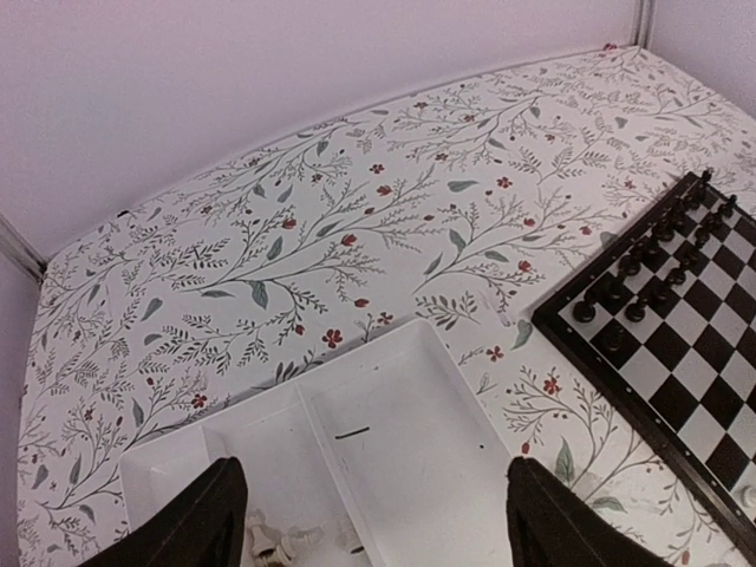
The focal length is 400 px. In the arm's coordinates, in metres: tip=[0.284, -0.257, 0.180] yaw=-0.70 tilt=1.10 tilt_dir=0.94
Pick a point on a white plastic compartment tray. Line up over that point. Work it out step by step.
White plastic compartment tray: at (418, 481)
Spot straight below the gripper: (416, 517)
Error right in the image ≈ 0.003 m
Error up in the image ≈ 0.026 m
Image right, in the arm's axes = (cos(yaw), sin(yaw)) = (cos(-0.70), sin(-0.70)) = (0.765, -0.644)
Image up, in the arm's axes = (-sin(yaw), cos(yaw)) = (0.644, 0.765)
Move = error right × image right + error up × image up = 0.003 × (0.765, -0.644) + 0.026 × (0.644, 0.765) = (0.019, 0.018) m
Goal = tip + move = (0.284, -0.257) + (0.019, 0.018) = (0.303, -0.239) m
Length of the move = √(0.019² + 0.018²) = 0.026 m
Lined up before moving (within 0.02 m)? 0.026 ≥ 0.02, so no
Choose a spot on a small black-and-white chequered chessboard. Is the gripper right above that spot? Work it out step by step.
Small black-and-white chequered chessboard: at (678, 377)
Spot straight below the gripper: (416, 517)
Error right in the image ≈ 0.199 m
Error up in the image ≈ 0.066 m
Image right, in the arm's axes = (cos(yaw), sin(yaw)) = (cos(-0.70), sin(-0.70)) = (0.765, -0.644)
Image up, in the arm's axes = (-sin(yaw), cos(yaw)) = (0.644, 0.765)
Move = error right × image right + error up × image up = 0.199 × (0.765, -0.644) + 0.066 × (0.644, 0.765) = (0.195, -0.078) m
Goal = tip + move = (0.284, -0.257) + (0.195, -0.078) = (0.479, -0.335) m
Length of the move = √(0.195² + (-0.078)²) = 0.210 m
Lined up (within 0.02 m)? 0.210 ≥ 0.02, so no
